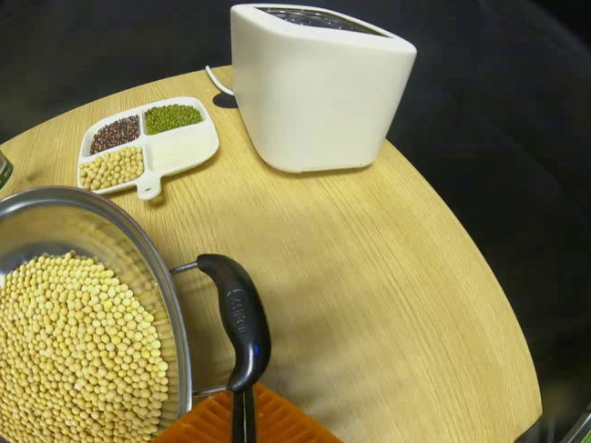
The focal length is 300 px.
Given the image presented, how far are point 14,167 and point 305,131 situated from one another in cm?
28.7

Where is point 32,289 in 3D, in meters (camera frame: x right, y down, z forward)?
(-0.221, 0.058, 0.165)

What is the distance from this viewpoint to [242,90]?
0.290 m

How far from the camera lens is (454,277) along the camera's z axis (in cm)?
22.1

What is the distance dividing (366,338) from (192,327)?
0.397 ft

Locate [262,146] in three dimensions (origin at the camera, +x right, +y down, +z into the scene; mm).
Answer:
(-27, -76, 253)

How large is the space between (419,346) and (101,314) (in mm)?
235

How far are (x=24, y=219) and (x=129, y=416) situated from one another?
196 mm

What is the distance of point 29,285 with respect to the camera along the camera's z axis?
16.7cm

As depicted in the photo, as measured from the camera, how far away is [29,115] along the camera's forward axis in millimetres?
318

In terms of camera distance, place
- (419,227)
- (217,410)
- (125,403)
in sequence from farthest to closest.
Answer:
(419,227)
(125,403)
(217,410)

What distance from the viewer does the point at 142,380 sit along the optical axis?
0.467 feet

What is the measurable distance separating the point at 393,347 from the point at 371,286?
0.055m

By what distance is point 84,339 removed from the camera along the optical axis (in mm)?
151

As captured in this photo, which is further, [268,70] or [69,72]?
[69,72]

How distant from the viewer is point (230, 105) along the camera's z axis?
352 millimetres

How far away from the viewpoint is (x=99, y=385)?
133 mm

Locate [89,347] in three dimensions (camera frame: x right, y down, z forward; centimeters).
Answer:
(-14.3, 9.8, 14.9)

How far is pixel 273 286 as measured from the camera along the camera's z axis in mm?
200

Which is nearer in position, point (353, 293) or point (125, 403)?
point (125, 403)

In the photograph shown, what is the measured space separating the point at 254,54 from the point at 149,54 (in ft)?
1.034

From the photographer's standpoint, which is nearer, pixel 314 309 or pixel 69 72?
pixel 314 309

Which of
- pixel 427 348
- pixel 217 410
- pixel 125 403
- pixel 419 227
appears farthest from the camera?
pixel 419 227
